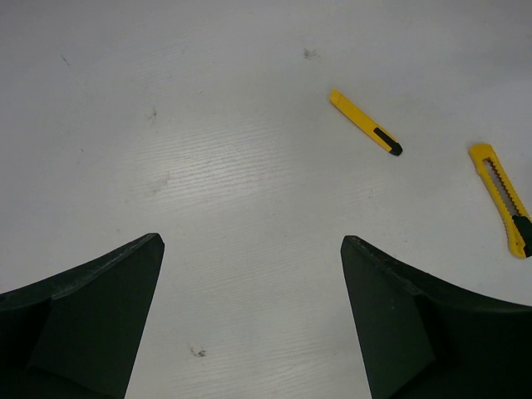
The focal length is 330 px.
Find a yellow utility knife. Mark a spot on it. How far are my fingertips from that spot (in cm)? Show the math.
Where the fingertips would meet: at (250, 241), depth ~ 14.9 cm
Yellow utility knife: at (341, 101), depth ~ 35.7 cm
Ahead = object depth - fingertip depth = 35.7 - 14.9 = 20.8 cm
Right of the fingertips ~ 9.2 cm
Down from the fingertips ~ -13.0 cm
Distance = sqrt(ahead**2 + right**2 + down**2) = sqrt(20.8**2 + 9.2**2 + (-13.0)**2) = 26.2 cm
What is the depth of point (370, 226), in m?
0.350
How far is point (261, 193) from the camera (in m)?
0.360
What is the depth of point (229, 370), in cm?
34.4
